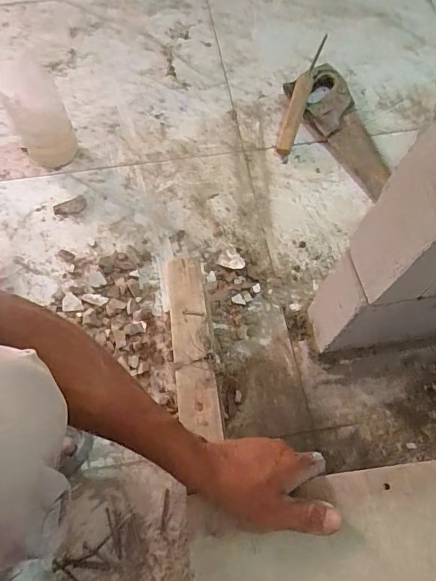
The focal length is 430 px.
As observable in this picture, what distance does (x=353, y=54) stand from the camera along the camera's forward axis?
89.6 cm

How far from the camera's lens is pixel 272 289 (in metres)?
0.672

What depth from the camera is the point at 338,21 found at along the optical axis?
37.22 inches

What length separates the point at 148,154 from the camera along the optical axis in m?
0.783

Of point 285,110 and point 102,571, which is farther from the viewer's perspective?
point 285,110

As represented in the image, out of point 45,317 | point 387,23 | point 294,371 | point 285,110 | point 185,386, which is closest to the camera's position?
point 45,317

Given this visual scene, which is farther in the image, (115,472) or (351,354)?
(351,354)

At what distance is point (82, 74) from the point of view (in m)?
0.871

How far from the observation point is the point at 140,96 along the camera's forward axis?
853mm

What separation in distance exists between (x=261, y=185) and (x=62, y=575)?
638 mm

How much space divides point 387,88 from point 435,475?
75.4cm

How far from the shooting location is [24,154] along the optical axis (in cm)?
77.3

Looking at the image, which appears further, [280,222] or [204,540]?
[280,222]

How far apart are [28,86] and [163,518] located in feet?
2.182

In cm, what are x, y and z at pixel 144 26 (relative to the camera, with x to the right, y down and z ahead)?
(-16.0, -57.3, 93.3)

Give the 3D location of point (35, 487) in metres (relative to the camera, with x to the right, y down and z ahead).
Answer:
(-0.098, 0.105, 0.230)

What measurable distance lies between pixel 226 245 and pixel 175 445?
408mm

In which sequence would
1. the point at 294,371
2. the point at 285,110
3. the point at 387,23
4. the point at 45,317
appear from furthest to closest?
the point at 387,23 > the point at 285,110 > the point at 294,371 > the point at 45,317

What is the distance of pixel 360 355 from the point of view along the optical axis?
2.033 ft

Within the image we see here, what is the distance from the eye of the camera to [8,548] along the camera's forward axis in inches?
9.31

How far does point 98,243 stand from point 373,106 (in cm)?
58.4

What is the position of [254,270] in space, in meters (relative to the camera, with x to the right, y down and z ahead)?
(0.058, -0.031, 0.682)

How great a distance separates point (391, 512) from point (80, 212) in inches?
24.14
